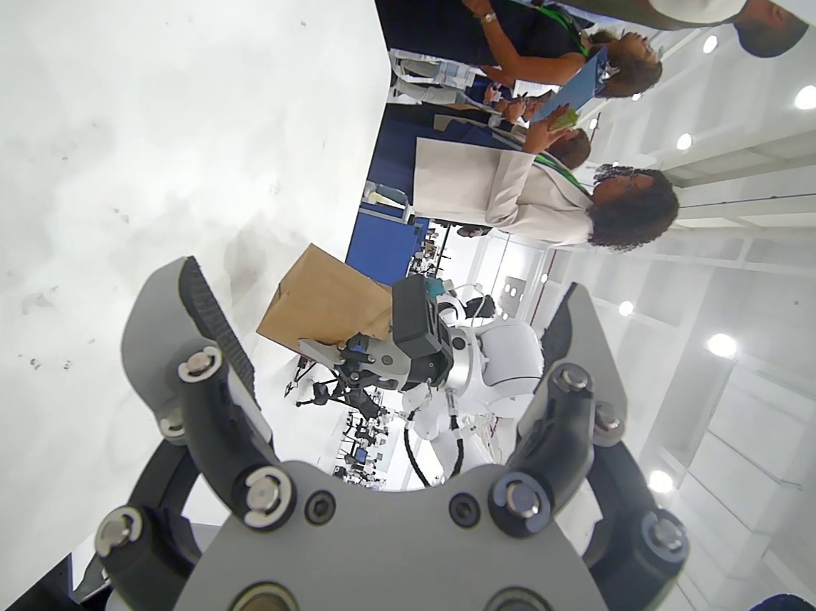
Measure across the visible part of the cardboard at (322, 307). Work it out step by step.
Actual size ~ 12.3 cm
Opposite edges: (278, 285), (384, 338)
Apparent size = sqrt((384 - 278)**2 + (338 - 285)**2) = 119 px
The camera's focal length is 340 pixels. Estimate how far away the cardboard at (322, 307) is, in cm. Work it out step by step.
Depth = focal length * actual size / apparent size = 340 * 12.3 / 119 = 35.1 cm
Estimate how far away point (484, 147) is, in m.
1.081
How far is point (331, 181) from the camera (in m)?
0.551
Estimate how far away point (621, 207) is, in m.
1.043
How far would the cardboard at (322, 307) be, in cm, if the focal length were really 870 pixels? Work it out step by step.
Depth = focal length * actual size / apparent size = 870 * 12.3 / 119 = 89.9 cm
